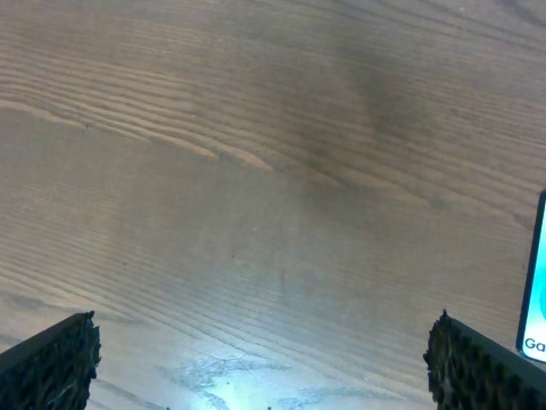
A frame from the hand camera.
**Tell me by how much pixel (108, 96) is farther from the camera than pixel (544, 231).**
Around 2.5 inches

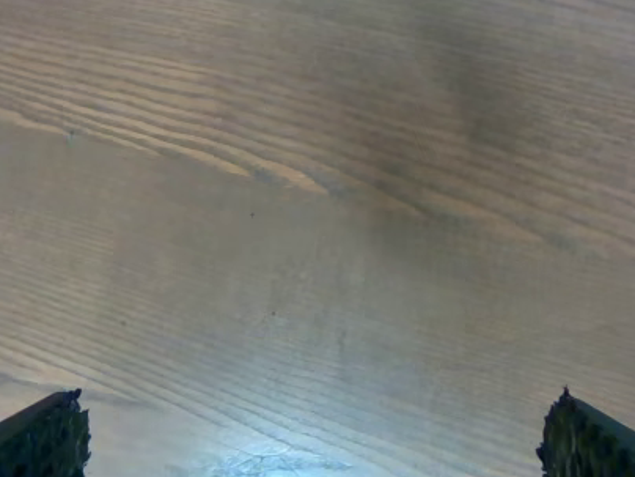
**Tell me by how much pixel (162, 5) is farther from the camera than pixel (549, 312).**
Around 3.0 inches

